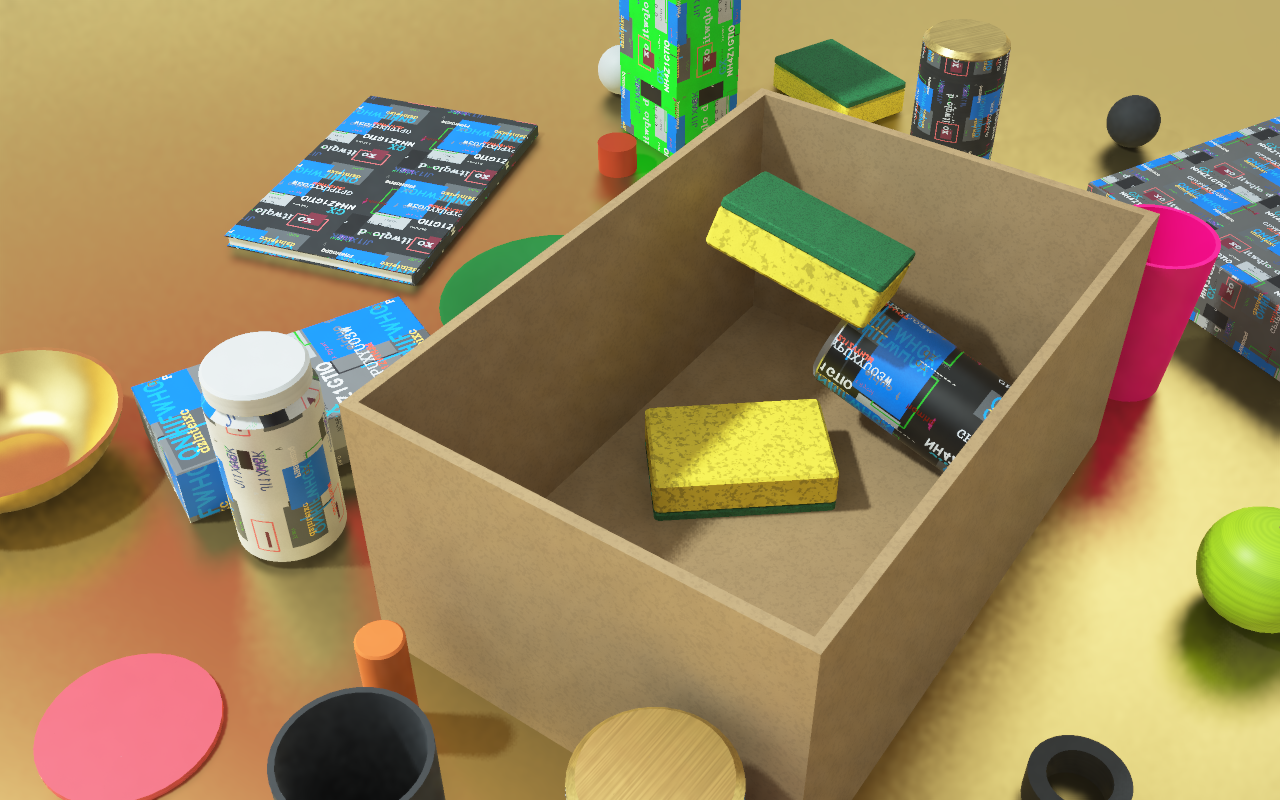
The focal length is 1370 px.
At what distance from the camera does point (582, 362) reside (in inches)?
31.85

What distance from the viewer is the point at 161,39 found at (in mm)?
1320

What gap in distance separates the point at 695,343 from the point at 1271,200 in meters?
0.438

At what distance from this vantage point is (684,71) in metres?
1.091

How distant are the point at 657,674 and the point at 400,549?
0.519ft

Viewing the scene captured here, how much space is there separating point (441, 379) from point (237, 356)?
12.5cm

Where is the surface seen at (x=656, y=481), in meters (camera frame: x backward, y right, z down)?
(-0.801, 0.010, 0.048)

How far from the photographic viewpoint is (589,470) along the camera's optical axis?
85.2 cm

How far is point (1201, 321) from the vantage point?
0.960 meters

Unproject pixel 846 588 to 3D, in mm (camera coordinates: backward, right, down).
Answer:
(-777, 117, 107)

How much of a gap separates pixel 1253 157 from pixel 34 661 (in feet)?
2.978

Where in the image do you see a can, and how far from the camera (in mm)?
(961,85), 1033 mm

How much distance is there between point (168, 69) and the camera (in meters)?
1.273

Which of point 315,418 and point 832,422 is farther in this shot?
point 832,422

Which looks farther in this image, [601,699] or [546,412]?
[546,412]

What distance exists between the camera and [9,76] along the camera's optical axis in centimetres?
126.4

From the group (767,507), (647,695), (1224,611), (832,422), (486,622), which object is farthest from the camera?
(832,422)

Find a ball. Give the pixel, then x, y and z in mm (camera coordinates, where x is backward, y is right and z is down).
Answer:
(1133, 121), at (-1122, 404, -228)

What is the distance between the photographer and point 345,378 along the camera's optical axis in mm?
864
